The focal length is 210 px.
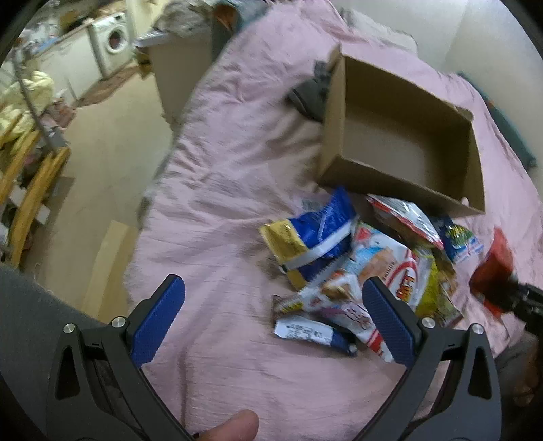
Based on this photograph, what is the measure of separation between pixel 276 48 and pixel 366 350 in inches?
24.50

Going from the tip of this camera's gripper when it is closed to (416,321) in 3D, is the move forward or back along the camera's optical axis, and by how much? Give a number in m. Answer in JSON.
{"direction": "back", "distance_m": 0.068}

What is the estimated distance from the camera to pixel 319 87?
348mm

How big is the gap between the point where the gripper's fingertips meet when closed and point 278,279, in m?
0.09

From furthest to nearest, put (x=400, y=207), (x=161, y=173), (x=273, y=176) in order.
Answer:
(x=161, y=173)
(x=273, y=176)
(x=400, y=207)

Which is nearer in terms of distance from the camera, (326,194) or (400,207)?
(400,207)

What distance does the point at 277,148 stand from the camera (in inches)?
11.96

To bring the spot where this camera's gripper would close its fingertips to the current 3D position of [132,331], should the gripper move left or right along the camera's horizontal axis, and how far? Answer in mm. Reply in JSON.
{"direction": "left", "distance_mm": 52}

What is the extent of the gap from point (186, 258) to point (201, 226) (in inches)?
1.59

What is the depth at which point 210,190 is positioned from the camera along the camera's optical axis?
24.4cm

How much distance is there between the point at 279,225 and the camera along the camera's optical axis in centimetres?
20.7

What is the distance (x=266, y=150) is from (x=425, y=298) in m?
0.29

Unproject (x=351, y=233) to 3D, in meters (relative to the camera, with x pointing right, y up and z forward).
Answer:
(0.083, -0.017, 0.210)

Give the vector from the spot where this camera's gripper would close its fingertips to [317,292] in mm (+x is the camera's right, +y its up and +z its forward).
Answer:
(42, -35, 53)

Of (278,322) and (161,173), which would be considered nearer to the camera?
(278,322)

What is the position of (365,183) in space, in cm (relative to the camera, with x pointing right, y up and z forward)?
(11.4, 4.2, 23.7)

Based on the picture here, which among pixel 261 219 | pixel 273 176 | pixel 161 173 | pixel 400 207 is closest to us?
pixel 400 207

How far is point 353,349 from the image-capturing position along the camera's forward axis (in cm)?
17.1

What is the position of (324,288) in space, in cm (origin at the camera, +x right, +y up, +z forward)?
(4.8, -6.5, 18.1)

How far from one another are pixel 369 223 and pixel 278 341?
0.17 metres

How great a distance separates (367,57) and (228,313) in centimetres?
99.7

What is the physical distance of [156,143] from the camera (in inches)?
36.58

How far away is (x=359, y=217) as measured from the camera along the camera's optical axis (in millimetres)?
239

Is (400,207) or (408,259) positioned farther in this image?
(400,207)

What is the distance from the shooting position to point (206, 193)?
24.1 centimetres

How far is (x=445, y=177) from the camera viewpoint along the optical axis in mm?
306

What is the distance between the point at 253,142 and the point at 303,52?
0.42 metres
